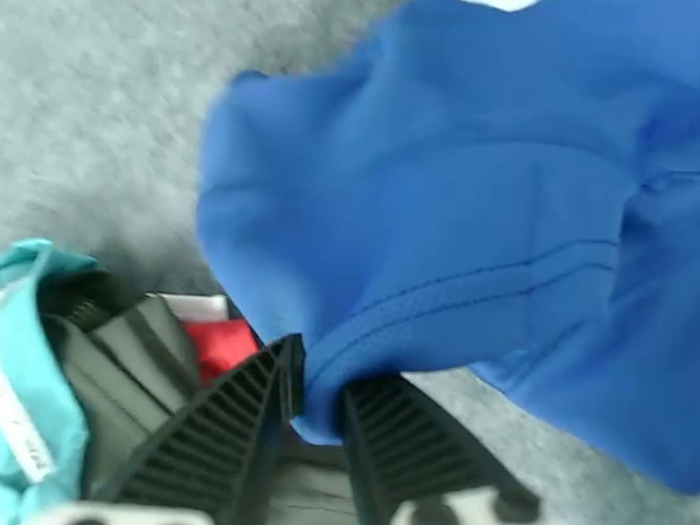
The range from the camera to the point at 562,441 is 24.8 centimeters.
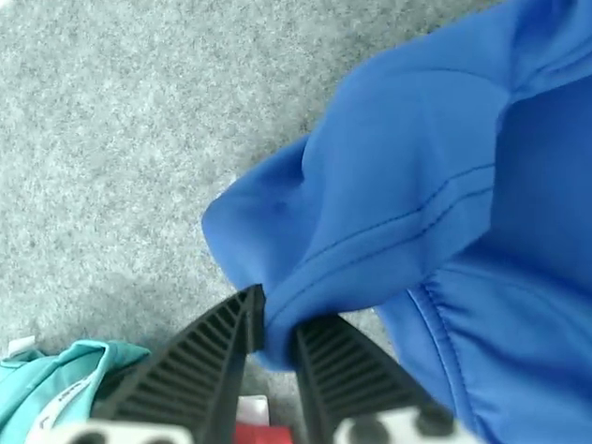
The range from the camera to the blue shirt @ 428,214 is 11.3 centimeters.
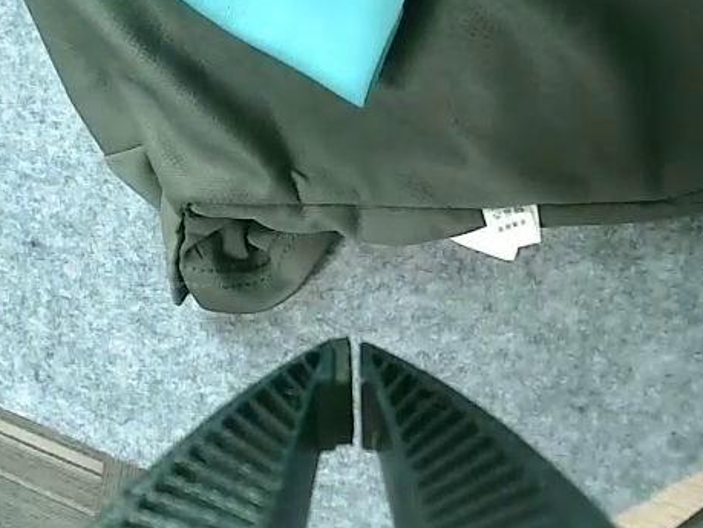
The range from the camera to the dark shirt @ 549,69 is 16.2 centimeters.
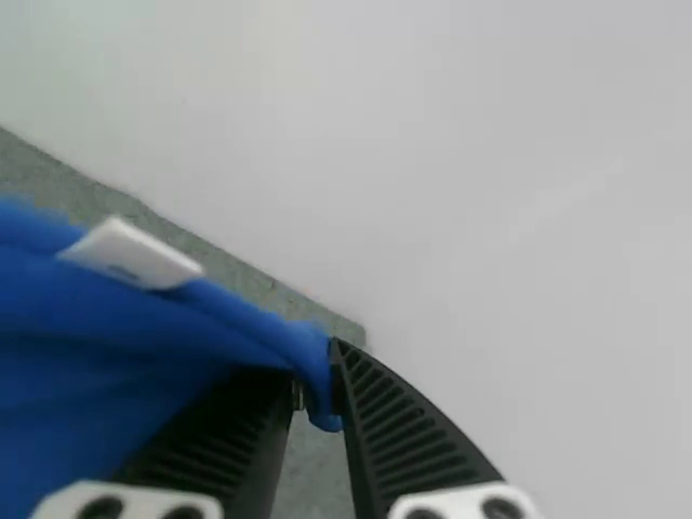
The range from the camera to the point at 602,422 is 46.4 centimeters.
